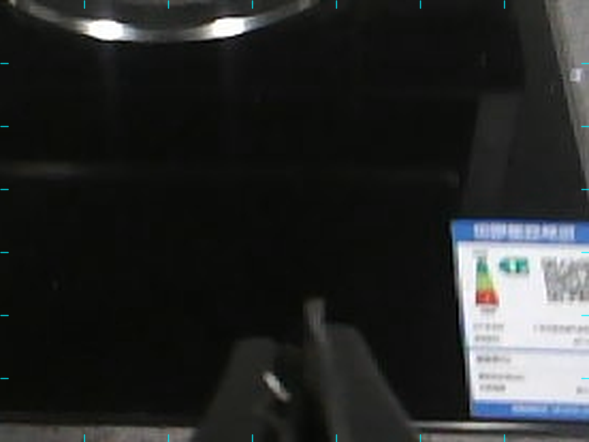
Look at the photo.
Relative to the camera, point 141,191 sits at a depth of 33.8 centimeters.
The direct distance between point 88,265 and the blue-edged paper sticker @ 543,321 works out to 13.5 centimeters.
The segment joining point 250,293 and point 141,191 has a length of 5.3 centimeters.
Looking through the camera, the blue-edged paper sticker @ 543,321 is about 30.8 centimeters away.
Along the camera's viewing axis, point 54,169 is 34.3 centimeters out.
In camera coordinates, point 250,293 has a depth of 31.4 centimeters.
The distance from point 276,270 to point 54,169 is 8.3 centimeters.
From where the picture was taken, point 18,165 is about 34.5 centimeters away.
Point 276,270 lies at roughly 32.0 centimeters from the camera.
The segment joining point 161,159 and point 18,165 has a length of 4.7 centimeters.
